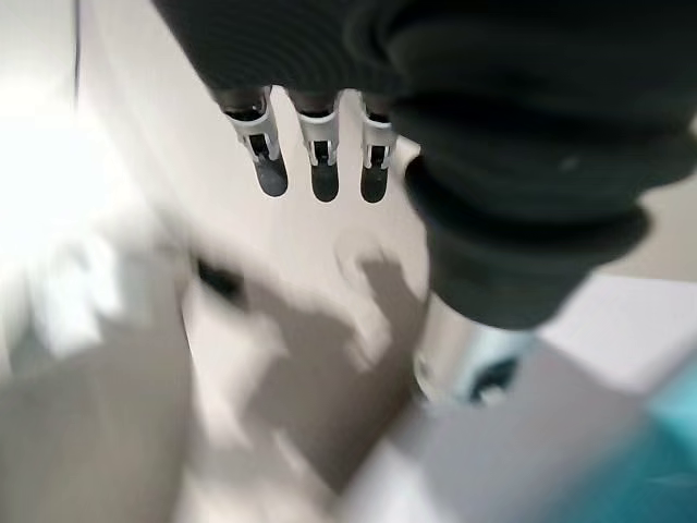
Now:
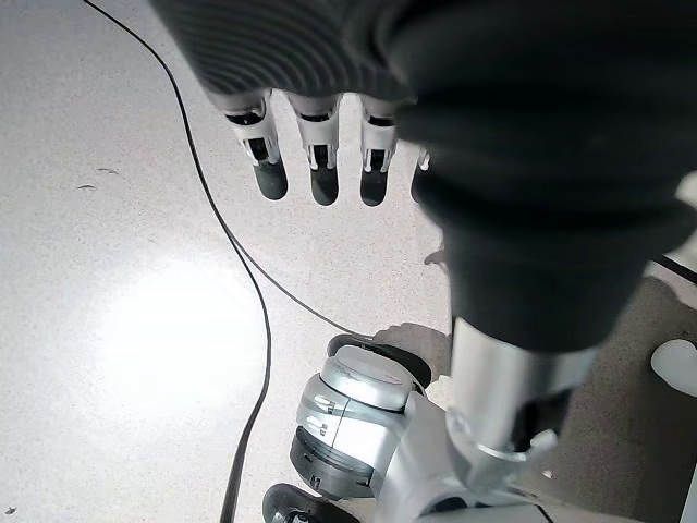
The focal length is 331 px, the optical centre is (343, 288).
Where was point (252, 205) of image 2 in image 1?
[123, 95]
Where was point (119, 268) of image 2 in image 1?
out of view
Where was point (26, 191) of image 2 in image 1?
out of view
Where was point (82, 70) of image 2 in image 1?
out of view
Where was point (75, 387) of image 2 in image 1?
out of view
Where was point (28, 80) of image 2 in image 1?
out of view
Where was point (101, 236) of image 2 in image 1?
out of view
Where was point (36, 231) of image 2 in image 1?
out of view
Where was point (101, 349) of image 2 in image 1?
out of view
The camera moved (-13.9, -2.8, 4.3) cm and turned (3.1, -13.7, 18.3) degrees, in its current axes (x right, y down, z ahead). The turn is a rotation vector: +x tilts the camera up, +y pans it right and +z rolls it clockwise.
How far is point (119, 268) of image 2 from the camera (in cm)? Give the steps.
Same point in image 1: out of view, so can't triangulate
Depth ~ 64.1 cm
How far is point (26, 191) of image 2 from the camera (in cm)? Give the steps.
Same point in image 1: out of view, so can't triangulate
Depth ~ 66.4 cm
